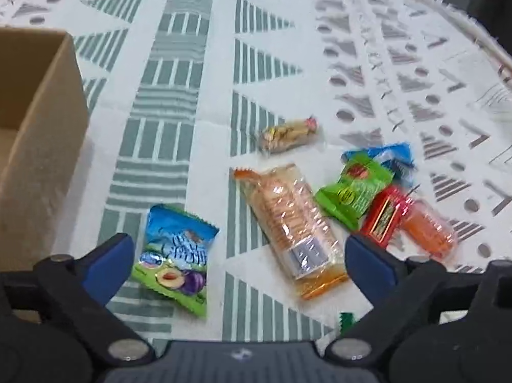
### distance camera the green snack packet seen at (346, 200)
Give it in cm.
27 cm

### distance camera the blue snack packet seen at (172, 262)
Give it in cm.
20 cm

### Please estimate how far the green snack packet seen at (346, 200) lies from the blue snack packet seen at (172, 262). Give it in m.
0.13 m

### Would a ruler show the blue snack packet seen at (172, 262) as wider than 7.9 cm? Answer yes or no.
no

